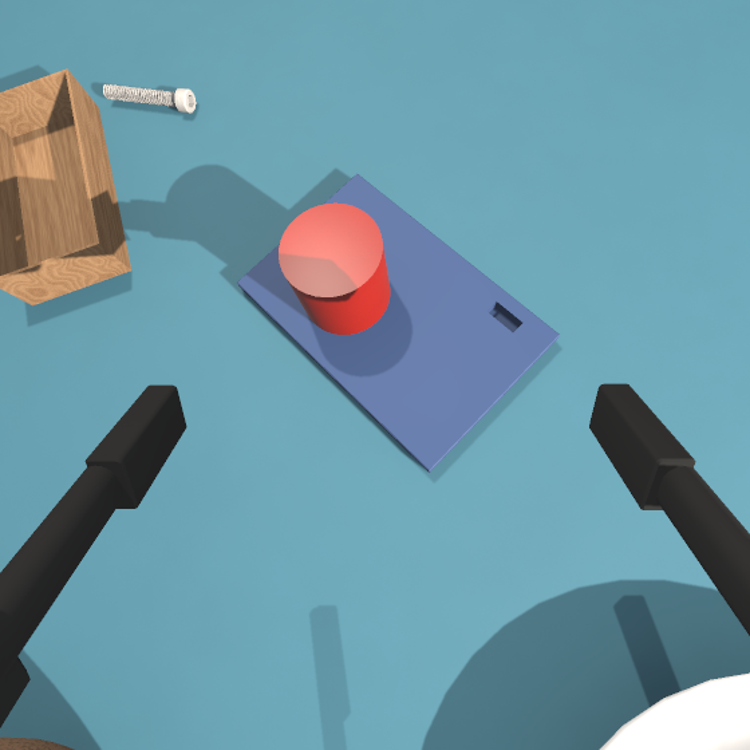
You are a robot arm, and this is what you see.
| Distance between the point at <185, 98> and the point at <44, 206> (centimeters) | 10.2 centimeters |
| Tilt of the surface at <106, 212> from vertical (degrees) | 0 deg |
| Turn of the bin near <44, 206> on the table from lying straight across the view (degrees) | 71 deg |
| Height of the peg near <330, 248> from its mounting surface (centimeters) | 4.2 centimeters |
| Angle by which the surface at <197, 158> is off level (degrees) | 0 deg |
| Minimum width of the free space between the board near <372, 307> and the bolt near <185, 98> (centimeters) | 11.0 centimeters |
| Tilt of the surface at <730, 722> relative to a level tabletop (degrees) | 29 deg |
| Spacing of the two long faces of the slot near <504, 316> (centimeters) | 0.7 centimeters |
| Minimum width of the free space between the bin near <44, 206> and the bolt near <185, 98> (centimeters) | 0.8 centimeters |
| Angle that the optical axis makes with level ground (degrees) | 73 deg |
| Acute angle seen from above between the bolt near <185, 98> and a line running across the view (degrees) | 14 deg |
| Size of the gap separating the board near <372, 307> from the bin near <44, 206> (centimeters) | 6.5 centimeters |
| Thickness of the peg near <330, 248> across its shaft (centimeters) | 4.3 centimeters |
